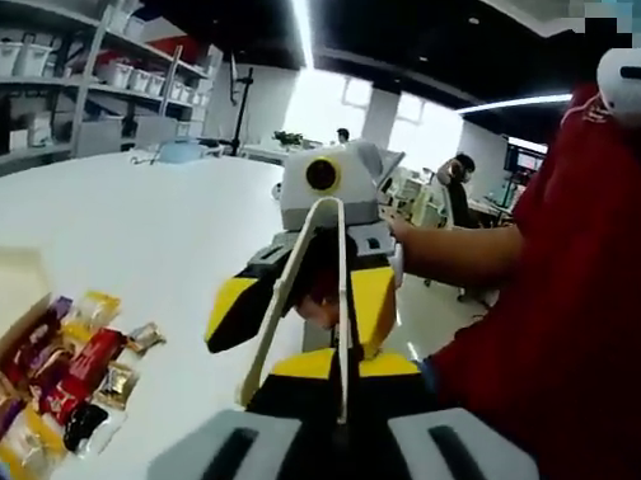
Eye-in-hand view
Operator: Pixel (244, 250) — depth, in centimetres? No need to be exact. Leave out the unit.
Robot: 46
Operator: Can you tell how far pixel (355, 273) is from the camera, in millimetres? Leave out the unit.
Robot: 129
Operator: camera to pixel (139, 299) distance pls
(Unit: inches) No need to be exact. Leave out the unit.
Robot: 10
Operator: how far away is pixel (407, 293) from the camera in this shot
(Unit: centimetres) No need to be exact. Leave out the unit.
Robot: 217
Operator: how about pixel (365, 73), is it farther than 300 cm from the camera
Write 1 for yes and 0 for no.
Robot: 1
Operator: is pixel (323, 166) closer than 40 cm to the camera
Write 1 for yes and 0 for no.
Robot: 1
